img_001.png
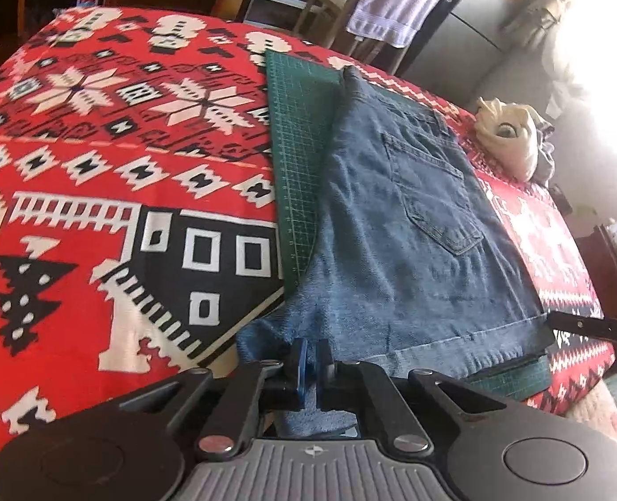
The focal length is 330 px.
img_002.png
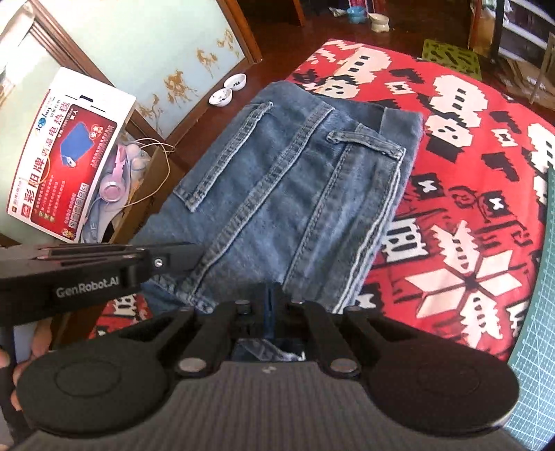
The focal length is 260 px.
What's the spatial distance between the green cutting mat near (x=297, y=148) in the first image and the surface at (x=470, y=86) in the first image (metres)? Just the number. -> 1.999
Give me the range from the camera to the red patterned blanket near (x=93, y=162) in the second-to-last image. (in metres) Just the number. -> 0.194
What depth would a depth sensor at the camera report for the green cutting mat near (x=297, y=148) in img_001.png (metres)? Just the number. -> 0.282
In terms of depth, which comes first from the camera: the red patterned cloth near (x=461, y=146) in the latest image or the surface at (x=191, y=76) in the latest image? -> red patterned cloth near (x=461, y=146) in the latest image
